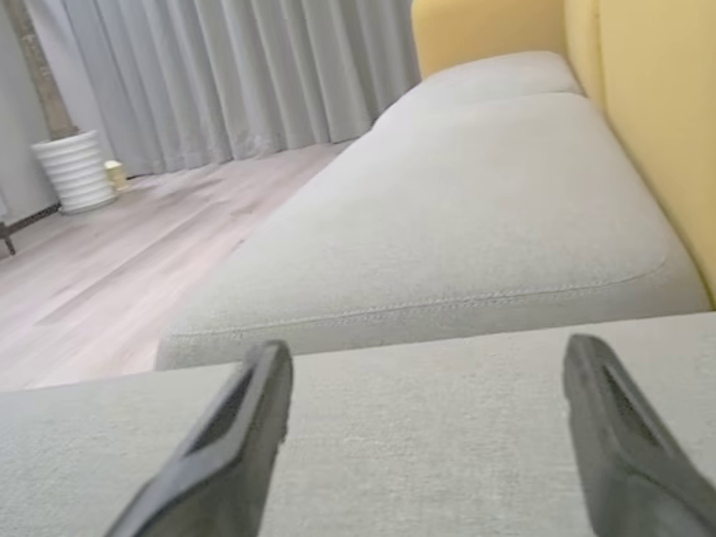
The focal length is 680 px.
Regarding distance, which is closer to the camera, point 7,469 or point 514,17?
point 7,469

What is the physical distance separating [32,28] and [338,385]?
11.914ft

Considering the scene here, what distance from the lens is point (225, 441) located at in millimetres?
87

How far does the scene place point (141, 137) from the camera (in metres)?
4.251

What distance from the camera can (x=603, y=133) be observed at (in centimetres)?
110.1

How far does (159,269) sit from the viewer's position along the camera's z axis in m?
2.239

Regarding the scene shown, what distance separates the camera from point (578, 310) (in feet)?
1.901

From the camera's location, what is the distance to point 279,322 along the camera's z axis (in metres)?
0.666

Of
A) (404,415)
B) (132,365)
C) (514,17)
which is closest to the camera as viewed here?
(404,415)

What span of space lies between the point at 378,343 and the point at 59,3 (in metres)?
4.068

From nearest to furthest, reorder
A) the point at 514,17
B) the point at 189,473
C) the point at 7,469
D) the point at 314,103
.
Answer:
the point at 189,473 < the point at 7,469 < the point at 514,17 < the point at 314,103

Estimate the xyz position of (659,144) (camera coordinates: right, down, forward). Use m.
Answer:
(0.373, -0.154, 0.817)

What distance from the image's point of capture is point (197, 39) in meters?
3.959

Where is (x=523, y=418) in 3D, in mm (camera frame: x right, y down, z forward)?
(83, 75, 329)

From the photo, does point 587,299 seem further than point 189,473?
Yes

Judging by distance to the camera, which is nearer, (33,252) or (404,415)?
(404,415)

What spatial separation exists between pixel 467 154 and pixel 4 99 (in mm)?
3162

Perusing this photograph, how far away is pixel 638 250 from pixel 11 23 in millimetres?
3623

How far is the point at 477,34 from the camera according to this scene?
9.015 feet

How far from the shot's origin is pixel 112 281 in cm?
220.0

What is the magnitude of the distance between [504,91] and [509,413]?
5.122 ft

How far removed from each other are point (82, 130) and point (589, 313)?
381.2cm

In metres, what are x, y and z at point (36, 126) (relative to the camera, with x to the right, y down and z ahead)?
(-1.637, -0.719, 3.636)
